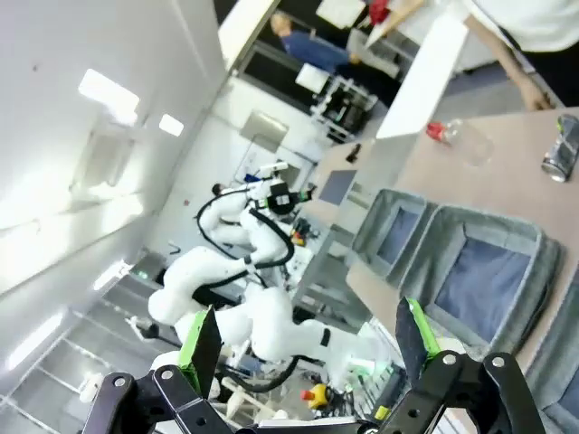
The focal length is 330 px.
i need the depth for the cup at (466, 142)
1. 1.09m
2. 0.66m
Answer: 2
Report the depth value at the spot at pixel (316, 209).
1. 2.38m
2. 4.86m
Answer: 1
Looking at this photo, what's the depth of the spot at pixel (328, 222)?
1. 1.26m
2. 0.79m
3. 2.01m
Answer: 3
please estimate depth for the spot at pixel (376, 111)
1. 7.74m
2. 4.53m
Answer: 2
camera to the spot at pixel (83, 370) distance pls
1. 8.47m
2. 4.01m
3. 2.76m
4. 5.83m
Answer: 3
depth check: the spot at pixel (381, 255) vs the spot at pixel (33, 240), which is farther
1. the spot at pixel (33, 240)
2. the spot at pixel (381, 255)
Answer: 1
